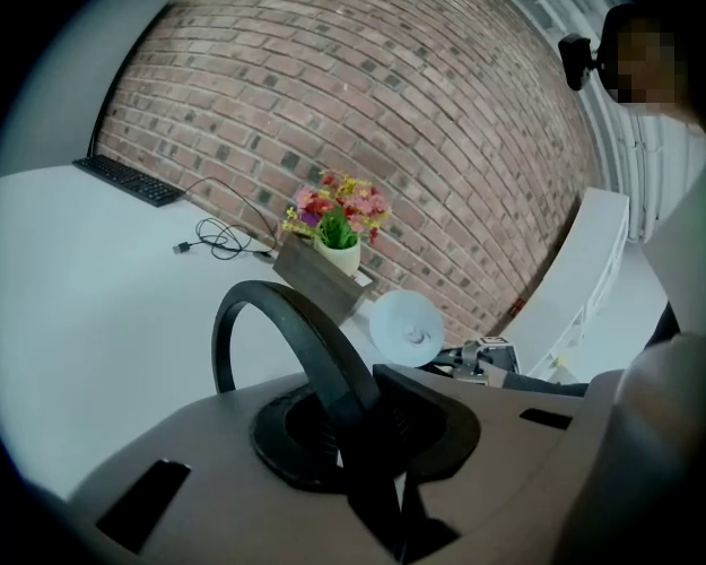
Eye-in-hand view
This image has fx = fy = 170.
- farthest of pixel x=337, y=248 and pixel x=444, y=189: pixel x=444, y=189
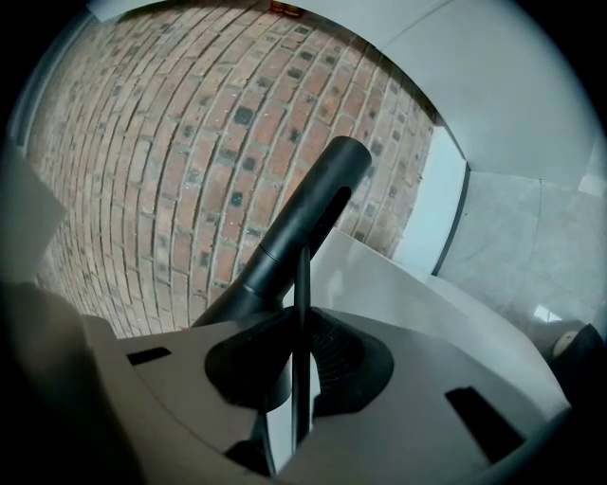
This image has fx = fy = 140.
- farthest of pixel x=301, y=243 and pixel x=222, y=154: pixel x=222, y=154
